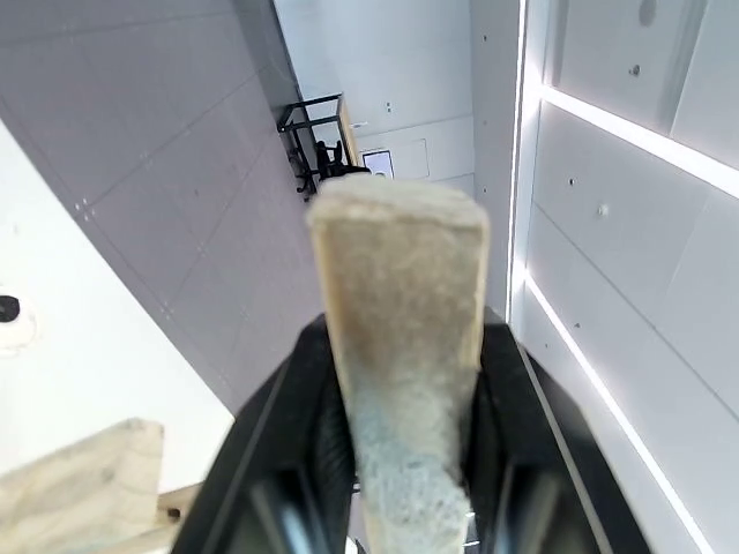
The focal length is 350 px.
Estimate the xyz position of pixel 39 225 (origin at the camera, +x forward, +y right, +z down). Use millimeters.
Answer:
(367, -358, -74)

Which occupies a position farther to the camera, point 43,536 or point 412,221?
point 43,536

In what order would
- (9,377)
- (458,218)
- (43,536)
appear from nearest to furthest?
(458,218) < (43,536) < (9,377)

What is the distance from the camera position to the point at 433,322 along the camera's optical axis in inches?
2.38

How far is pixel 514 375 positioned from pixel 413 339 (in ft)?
0.061

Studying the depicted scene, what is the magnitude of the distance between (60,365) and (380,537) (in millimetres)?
440

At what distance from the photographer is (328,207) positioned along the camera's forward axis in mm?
57

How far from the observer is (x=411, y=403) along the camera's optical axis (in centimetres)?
6.5

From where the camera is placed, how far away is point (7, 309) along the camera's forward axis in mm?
321

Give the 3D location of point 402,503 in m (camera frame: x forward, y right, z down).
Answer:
(0.075, 0.005, 0.044)

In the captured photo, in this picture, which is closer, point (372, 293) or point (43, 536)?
point (372, 293)

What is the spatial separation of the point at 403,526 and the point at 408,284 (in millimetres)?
56

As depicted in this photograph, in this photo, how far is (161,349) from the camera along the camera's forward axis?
531mm

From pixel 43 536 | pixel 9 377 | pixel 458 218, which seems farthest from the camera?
pixel 9 377

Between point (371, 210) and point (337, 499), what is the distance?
0.052m

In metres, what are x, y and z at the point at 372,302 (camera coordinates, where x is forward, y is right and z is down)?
(0.060, -0.001, 0.001)

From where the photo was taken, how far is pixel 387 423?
6.7cm

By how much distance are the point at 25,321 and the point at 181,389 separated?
26.1 cm

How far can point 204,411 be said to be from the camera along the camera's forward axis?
0.620m

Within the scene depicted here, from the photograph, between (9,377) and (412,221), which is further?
(9,377)

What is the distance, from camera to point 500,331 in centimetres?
7.1

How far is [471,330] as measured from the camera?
2.41 inches

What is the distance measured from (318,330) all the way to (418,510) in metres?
0.044
